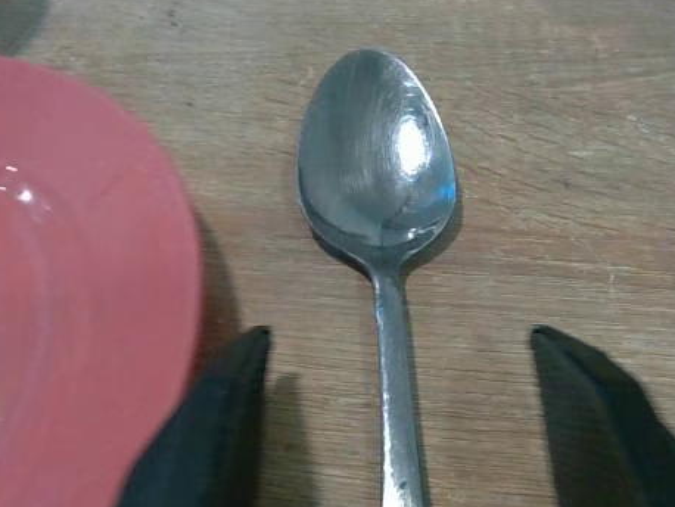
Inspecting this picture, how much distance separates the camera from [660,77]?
18.1 centimetres

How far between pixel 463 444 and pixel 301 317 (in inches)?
1.62

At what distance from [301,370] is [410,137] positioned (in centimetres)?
5.9

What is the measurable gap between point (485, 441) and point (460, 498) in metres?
0.012

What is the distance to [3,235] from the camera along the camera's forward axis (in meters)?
0.135

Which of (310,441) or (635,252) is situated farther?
(635,252)

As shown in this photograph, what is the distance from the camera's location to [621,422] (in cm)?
7.6

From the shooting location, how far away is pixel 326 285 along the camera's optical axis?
0.131 m

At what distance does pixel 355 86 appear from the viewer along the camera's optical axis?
149 mm

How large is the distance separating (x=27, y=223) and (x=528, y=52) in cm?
15.2

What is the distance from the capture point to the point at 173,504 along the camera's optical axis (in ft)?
0.219

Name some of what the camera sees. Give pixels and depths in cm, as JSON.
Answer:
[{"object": "metal spoon", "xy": [383, 217], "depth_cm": 13.0}]

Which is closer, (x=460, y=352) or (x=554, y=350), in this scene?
(x=554, y=350)

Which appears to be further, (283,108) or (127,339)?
(283,108)

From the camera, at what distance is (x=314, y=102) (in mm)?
149

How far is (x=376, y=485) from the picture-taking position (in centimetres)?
10.2

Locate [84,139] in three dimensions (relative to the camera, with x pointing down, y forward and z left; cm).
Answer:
(-2.6, 13.6, 5.7)

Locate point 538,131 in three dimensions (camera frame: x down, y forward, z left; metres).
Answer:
(-0.033, 0.165, -0.055)
